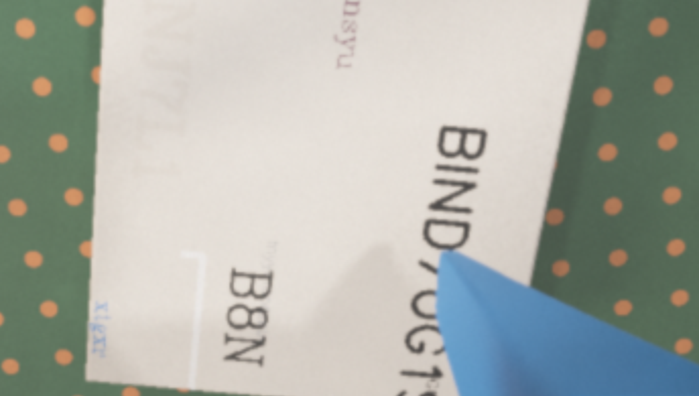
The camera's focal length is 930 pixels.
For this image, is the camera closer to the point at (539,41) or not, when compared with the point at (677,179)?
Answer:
Yes.
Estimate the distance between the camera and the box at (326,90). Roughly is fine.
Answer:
Roughly 17 centimetres.
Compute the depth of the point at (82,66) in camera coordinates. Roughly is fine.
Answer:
Roughly 19 centimetres.
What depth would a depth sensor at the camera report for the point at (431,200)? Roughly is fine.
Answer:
Roughly 18 centimetres.
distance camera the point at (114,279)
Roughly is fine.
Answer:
Roughly 18 centimetres.
